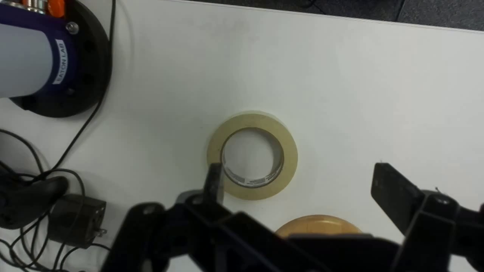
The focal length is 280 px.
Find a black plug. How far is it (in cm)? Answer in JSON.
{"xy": [77, 218], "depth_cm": 36.7}
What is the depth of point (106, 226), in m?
0.424
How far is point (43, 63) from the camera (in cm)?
29.5
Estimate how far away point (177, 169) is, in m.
0.392
